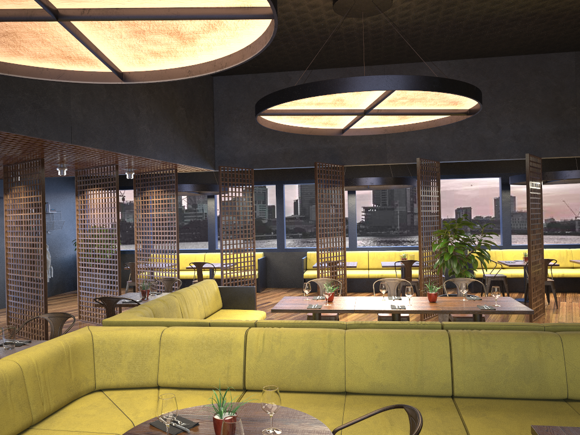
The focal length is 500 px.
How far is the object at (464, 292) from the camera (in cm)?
578.5
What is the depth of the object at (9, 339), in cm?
401.0
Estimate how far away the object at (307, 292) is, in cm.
607.0
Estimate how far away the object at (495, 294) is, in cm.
540.8
